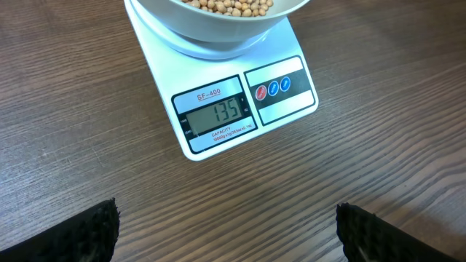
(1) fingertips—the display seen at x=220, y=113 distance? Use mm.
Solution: 133 mm
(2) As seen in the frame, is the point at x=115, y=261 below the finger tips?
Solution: Yes
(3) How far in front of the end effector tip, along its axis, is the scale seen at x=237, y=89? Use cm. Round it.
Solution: 15 cm
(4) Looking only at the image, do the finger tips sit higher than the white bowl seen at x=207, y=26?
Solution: No
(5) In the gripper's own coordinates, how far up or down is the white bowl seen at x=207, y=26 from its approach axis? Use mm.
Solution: Up: 66 mm
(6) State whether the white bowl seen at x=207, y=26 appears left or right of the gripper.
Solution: Left
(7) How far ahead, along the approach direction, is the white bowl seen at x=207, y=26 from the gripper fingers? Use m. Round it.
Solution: 0.10 m
